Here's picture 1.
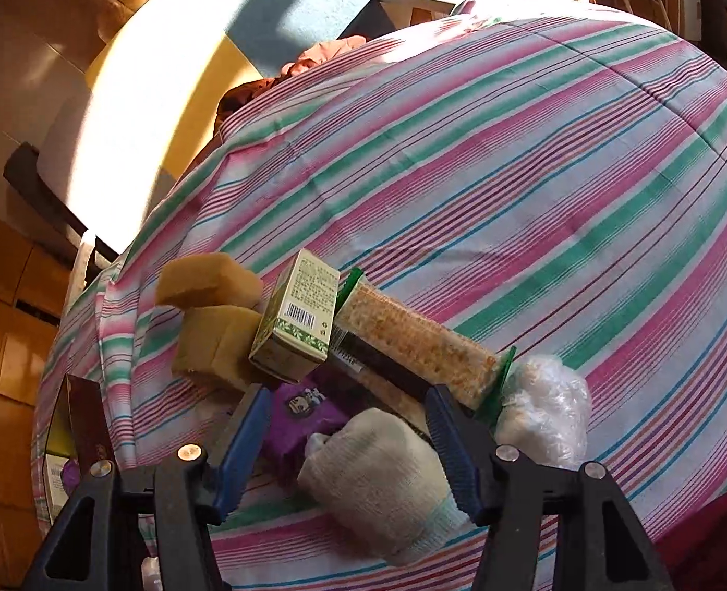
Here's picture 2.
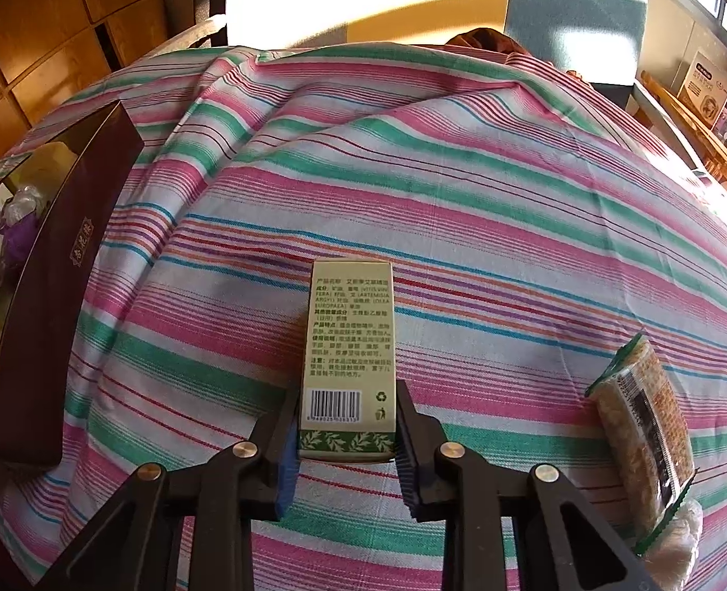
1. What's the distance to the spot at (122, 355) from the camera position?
124 mm.
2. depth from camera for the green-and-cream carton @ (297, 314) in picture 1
156 mm.
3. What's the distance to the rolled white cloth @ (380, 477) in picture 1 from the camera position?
113 mm.
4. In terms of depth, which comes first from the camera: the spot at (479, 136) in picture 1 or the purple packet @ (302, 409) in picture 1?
The purple packet @ (302, 409) in picture 1.
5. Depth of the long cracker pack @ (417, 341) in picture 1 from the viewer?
149 mm.
